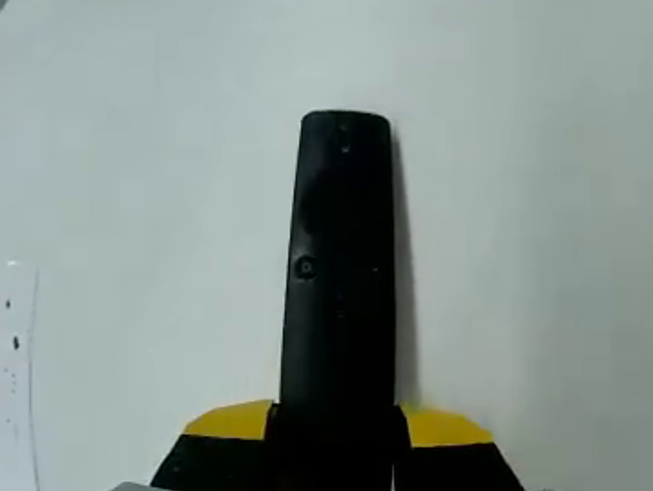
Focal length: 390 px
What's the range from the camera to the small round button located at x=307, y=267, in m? Roughly 0.128 metres from the viewpoint.
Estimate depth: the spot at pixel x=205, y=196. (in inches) It's roughly 7.3 inches from the lens.
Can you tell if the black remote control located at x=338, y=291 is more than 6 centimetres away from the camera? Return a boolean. True
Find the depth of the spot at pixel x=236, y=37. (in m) Approximately 0.199 metres.
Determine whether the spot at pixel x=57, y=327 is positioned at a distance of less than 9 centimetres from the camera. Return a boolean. False
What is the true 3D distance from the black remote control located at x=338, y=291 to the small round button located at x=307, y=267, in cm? I get 1.3 centimetres.
